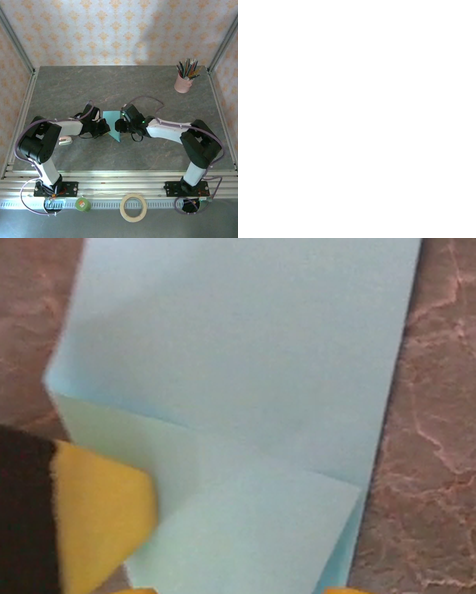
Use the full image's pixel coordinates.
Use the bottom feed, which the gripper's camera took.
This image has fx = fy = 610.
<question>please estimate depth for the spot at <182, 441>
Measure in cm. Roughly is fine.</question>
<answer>16 cm</answer>
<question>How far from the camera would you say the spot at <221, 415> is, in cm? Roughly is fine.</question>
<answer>16 cm</answer>
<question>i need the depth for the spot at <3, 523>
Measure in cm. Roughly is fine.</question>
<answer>12 cm</answer>
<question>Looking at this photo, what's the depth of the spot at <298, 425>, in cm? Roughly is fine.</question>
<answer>15 cm</answer>
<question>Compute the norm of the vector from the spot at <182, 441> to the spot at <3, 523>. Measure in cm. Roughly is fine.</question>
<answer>5 cm</answer>
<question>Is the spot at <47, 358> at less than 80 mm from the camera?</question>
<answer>no</answer>
